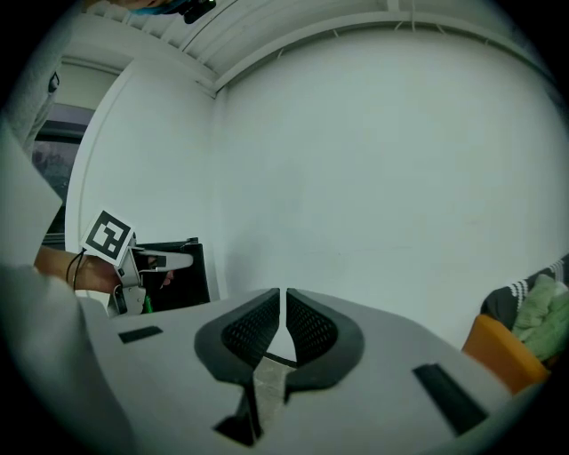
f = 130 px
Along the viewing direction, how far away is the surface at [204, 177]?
about 1039 mm

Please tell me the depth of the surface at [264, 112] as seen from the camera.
about 828 mm

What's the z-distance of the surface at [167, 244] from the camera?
about 478 mm

